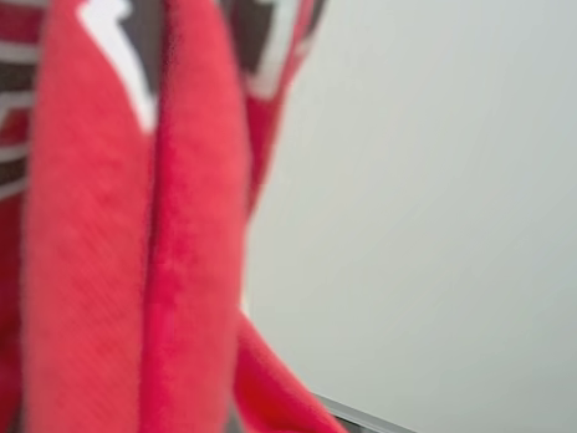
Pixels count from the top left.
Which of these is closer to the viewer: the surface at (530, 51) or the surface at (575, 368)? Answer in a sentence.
The surface at (530, 51) is closest.
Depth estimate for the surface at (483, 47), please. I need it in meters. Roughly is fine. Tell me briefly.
0.58 meters.
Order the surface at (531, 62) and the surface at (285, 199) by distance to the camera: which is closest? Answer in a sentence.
The nearer one is the surface at (531, 62).
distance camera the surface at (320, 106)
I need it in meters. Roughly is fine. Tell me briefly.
Approximately 0.64 meters.
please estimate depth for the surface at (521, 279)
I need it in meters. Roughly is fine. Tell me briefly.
Roughly 0.65 meters.
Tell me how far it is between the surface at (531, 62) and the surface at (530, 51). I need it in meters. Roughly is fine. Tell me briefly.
About 0.01 meters, straight-line.
